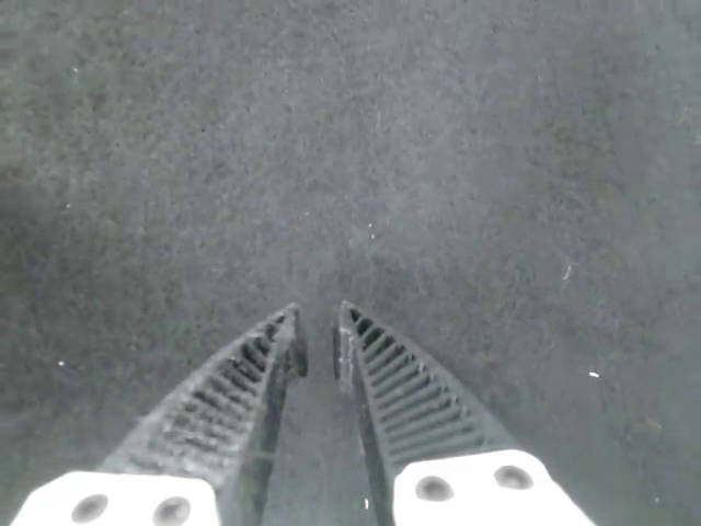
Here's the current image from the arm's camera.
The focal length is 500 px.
Query: Find the depth of point (666, 462). Measure in m.
Result: Approx. 0.146 metres
Query: Find the distance between point (358, 251) and the camera. Measure in m.
Result: Approx. 0.146 metres
Query: Please tell me the depth of point (98, 418) as seen from the camera. Measure in m.
Result: Approx. 0.135 metres
